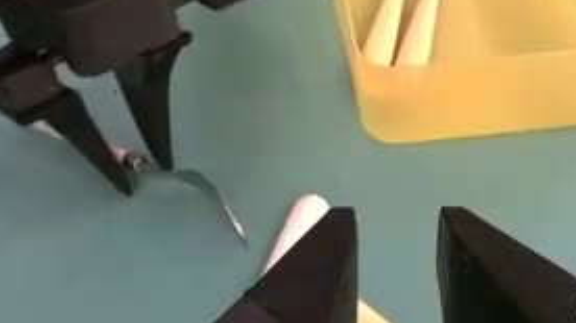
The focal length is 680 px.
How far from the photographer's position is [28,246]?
0.354 meters

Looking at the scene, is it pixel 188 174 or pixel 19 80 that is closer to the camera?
pixel 19 80

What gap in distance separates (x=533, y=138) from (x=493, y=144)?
0.024 metres

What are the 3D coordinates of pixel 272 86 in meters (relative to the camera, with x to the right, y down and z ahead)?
(-0.009, -0.047, 0.419)

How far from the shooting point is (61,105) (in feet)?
1.050

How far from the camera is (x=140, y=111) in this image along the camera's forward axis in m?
0.355

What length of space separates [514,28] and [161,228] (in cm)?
26.7

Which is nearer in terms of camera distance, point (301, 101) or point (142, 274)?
point (142, 274)

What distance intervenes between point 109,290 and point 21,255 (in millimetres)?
52

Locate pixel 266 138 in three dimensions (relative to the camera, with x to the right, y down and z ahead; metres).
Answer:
(-0.011, -0.014, 0.392)

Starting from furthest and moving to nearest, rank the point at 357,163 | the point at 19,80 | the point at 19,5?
the point at 357,163
the point at 19,80
the point at 19,5

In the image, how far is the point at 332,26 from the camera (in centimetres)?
45.4

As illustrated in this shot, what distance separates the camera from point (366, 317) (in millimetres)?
306

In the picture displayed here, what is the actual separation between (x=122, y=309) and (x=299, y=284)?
0.268 m

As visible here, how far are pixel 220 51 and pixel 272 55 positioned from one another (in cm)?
3.4

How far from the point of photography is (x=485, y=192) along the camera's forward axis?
1.183ft

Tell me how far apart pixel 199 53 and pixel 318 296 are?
38.2cm

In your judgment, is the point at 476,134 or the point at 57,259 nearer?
the point at 57,259

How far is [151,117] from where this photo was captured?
1.162ft

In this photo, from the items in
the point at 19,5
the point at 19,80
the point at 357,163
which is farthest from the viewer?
the point at 357,163

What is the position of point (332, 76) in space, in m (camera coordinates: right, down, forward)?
(0.029, -0.054, 0.423)

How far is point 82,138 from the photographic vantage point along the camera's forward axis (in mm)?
340

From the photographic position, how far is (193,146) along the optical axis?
39.1cm
